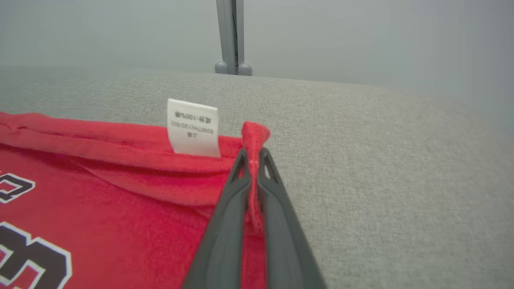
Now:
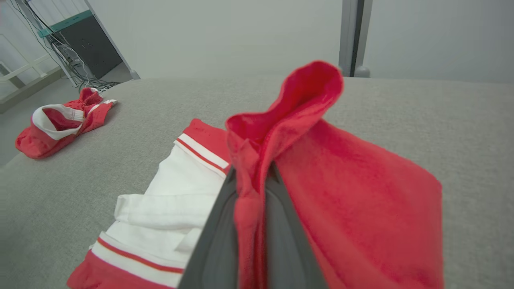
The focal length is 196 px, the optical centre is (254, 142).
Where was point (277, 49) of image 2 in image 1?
[158, 39]
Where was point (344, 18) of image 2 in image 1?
[220, 12]
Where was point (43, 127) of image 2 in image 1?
out of view
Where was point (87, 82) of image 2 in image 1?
out of view
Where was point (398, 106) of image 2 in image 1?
[229, 103]
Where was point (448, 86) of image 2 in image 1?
[283, 85]
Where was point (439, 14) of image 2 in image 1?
[301, 18]
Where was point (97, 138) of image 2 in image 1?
out of view
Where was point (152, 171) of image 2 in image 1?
out of view
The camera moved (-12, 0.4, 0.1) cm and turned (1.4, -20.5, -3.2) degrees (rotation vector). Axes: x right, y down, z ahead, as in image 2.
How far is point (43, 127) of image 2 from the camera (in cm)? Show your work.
Same point in image 1: out of view, so can't triangulate
Depth by eye: about 28.2 cm
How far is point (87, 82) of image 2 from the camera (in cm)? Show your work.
Same point in image 1: out of view, so can't triangulate
Depth by eye: about 171.7 cm
